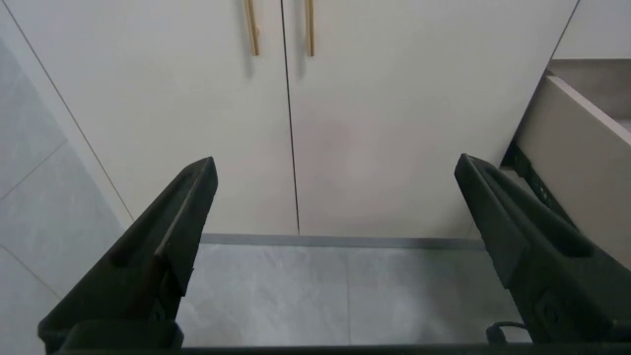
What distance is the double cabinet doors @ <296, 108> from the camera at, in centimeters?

52.6cm

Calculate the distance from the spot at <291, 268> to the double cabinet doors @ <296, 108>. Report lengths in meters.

0.471m

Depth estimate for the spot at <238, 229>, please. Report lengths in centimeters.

73.3cm

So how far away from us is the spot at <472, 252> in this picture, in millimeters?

874mm

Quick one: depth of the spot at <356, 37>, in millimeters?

450mm

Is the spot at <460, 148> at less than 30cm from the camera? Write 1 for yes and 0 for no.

0

